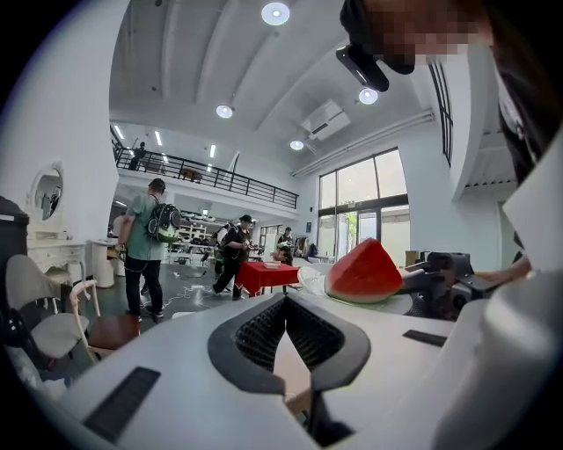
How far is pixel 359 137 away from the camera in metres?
3.712

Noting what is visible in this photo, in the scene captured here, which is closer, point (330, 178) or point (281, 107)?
point (281, 107)

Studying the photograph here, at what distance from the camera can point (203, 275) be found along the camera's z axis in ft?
10.311

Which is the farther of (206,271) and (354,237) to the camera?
(354,237)

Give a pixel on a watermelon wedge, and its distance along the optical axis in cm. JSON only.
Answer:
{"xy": [364, 272], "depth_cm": 11.1}

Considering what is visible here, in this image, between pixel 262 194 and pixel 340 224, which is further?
pixel 262 194

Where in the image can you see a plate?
[310,279]

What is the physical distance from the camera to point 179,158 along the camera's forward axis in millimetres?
3778

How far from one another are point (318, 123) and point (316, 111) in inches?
16.88

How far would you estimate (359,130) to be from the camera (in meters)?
3.713

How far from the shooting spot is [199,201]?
4457 mm

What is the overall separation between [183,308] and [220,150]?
656.7cm

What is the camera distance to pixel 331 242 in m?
4.923

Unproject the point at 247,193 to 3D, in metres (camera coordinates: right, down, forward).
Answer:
(-1.443, -1.371, 5.241)

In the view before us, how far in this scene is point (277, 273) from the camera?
1653mm

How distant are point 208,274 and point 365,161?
6.357m

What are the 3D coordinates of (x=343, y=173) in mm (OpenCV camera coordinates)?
(2418, -2157, 4850)

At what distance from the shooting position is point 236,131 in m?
4.851

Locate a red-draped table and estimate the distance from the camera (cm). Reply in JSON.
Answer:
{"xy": [263, 276], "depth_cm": 153.8}

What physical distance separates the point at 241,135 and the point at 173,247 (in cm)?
531.3
